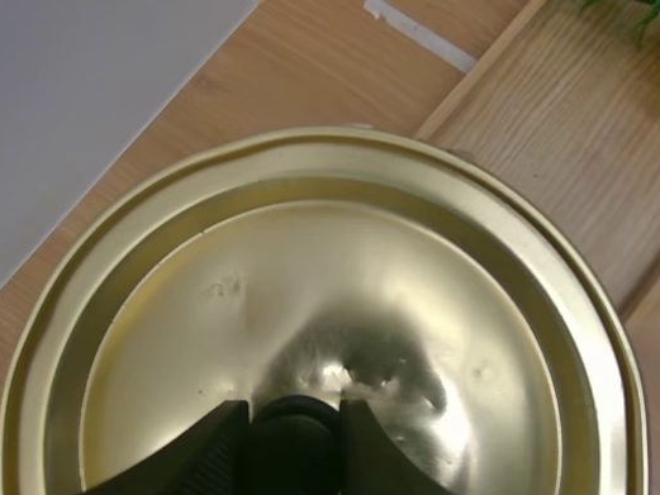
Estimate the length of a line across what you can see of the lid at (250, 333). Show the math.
Actual size ≈ 16.2 cm
Opposite edges: (39, 303), (641, 391)
Size in pixels = √((641 - 39)² + (391 - 303)²) = 608 px
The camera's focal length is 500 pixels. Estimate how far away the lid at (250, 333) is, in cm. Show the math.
Depth = focal length · actual size / size in pixels = 500 · 16.2 / 608 = 13.3 cm
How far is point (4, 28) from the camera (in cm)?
33.8
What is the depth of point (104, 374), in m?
0.14
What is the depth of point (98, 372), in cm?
14.5
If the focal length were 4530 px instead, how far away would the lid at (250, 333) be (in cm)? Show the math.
Depth = focal length · actual size / size in pixels = 4530 · 16.2 / 608 = 120.7 cm
